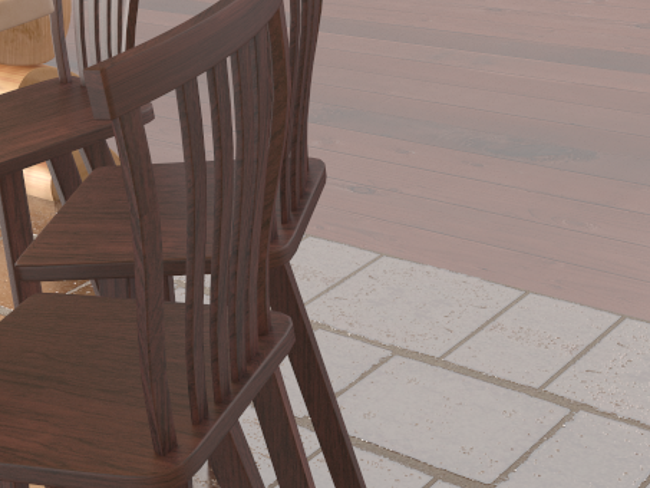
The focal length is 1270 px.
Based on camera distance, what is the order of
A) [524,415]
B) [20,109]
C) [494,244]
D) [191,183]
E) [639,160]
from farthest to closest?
1. [639,160]
2. [494,244]
3. [524,415]
4. [20,109]
5. [191,183]

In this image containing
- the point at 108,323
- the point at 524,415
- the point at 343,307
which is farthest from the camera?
the point at 343,307

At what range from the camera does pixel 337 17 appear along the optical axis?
625cm

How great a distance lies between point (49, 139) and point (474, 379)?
1210 millimetres

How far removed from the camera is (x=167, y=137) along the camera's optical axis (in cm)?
499

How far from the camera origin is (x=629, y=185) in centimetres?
402

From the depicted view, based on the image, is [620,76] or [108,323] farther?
[620,76]

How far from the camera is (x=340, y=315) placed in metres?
3.49

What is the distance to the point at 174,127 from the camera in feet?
16.7

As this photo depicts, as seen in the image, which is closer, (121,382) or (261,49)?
(261,49)

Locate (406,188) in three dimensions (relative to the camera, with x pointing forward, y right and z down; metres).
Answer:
(4.23, 0.27, -0.18)

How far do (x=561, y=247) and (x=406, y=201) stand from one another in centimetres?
64

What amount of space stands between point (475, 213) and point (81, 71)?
5.28 feet

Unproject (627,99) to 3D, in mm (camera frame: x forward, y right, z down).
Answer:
(4729, 1129, -537)

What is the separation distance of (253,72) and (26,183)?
3.33m

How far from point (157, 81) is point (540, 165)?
3168 mm

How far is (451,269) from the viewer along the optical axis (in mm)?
3657

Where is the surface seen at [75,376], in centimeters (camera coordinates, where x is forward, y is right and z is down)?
(162, -31, 17)

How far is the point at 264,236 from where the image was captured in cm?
160

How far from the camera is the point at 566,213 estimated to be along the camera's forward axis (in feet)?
12.8

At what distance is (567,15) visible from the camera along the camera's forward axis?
5817 millimetres

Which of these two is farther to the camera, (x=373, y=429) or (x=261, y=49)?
(x=373, y=429)

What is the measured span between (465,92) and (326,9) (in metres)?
1.59
